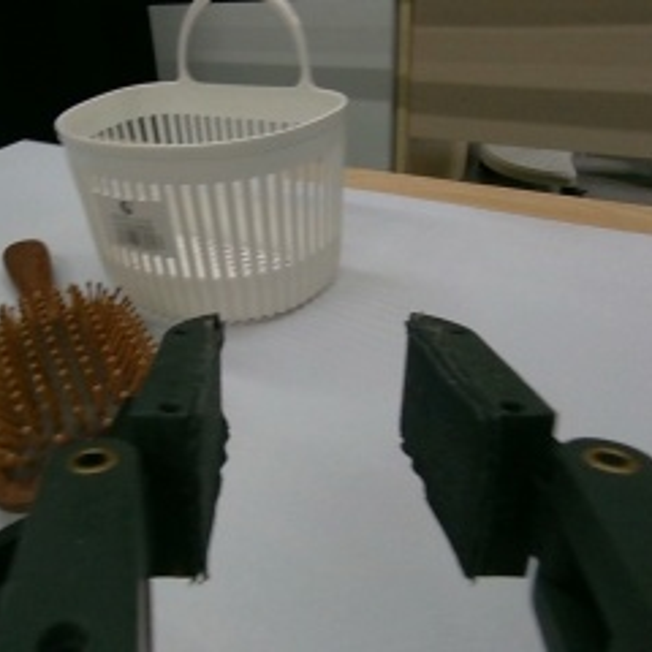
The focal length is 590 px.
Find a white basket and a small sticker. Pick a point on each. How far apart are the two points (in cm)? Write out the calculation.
White basket: pixel (205, 161), depth ≈ 26.3 cm
Small sticker: pixel (137, 218), depth ≈ 29.0 cm
Gap in the image plane ≈ 4.1 cm
Depth gap = 29.0 − 26.3 = 2.7 cm
Distance = √(gap in the image plane² + depth gap²) = √(4.1² + 2.7²) = 4.9 cm
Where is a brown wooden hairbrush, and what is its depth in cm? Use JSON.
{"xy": [58, 351], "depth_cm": 27.7}
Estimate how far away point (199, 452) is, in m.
0.078
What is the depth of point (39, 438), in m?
0.238
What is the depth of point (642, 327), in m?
0.288
